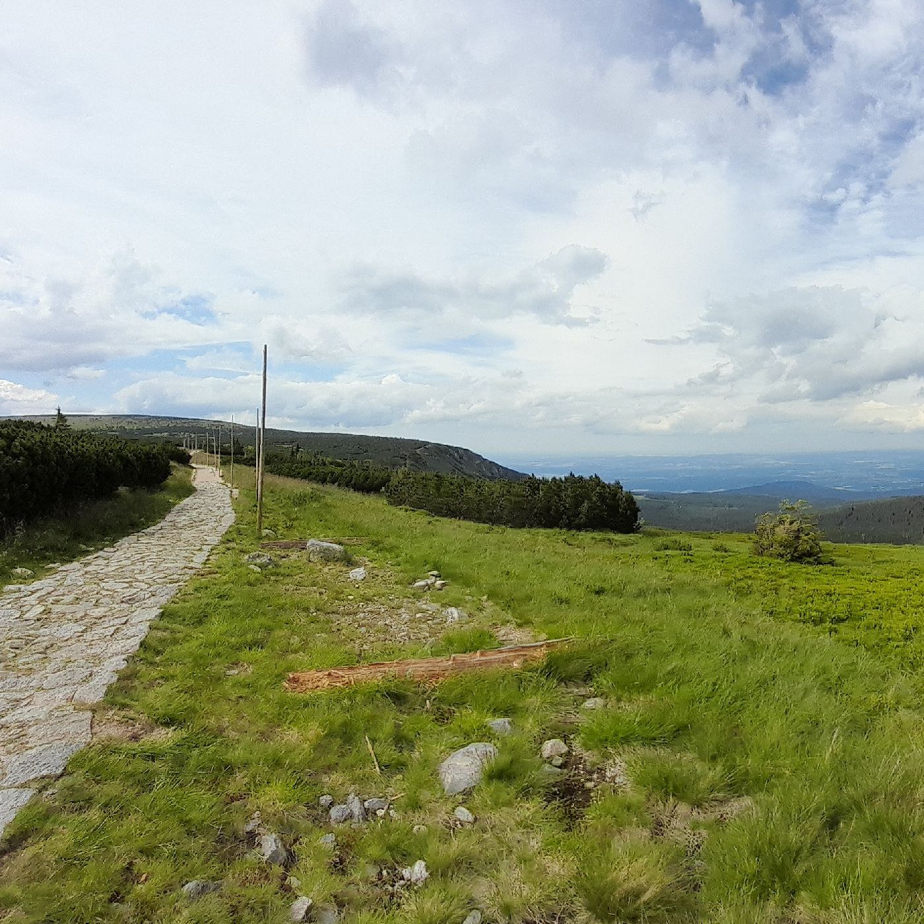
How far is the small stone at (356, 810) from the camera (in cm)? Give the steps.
Endpoints: (352, 794), (360, 822)
Actual size ≈ 22.9 cm
Size in pixels = √((360 − 352)² + (822 − 794)²) = 29 px
Focal length ≈ 540 px
Distance = focal length × actual size / size in pixels = 540 × 22.9 / 29 = 426.4 cm
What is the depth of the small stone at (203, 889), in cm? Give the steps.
Endpoints: (184, 894), (218, 882)
Actual size ≈ 22.5 cm
Size in pixels = √((218 − 184)² + (894 − 882)²) = 36 px
Distance = focal length × actual size / size in pixels = 540 × 22.5 / 36 = 337.5 cm
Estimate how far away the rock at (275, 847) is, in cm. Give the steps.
Endpoints: (273, 833), (273, 864)
Actual size ≈ 21.1 cm
Size in pixels = 864 − 833 = 31 px
Distance = focal length × actual size / size in pixels = 540 × 21.1 / 31 = 367.5 cm
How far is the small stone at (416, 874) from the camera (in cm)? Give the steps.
Endpoints: (401, 873), (429, 873)
Actual size ≈ 18.3 cm
Size in pixels = 429 − 401 = 28 px
Distance = focal length × actual size / size in pixels = 540 × 18.3 / 28 = 352.9 cm
